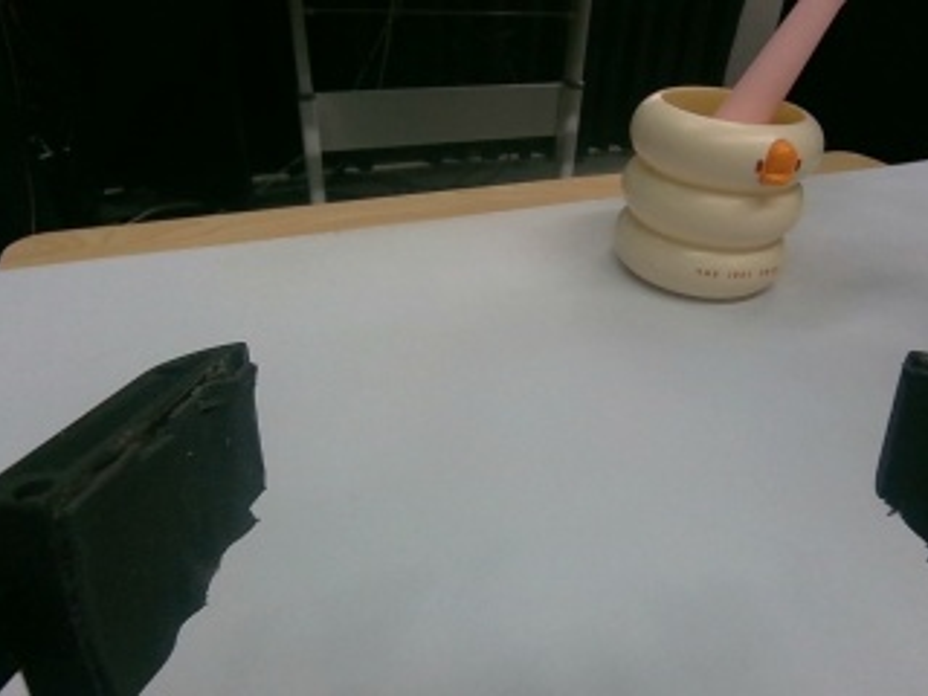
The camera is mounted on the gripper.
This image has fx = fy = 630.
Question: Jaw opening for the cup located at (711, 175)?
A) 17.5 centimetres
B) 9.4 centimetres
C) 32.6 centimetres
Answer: B)

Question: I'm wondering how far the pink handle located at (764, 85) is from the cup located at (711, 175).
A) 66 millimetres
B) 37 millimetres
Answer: A)

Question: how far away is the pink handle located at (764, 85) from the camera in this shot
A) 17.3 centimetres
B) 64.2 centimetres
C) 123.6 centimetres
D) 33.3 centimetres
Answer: D)

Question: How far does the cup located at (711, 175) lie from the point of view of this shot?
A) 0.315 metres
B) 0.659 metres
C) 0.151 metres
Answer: A)

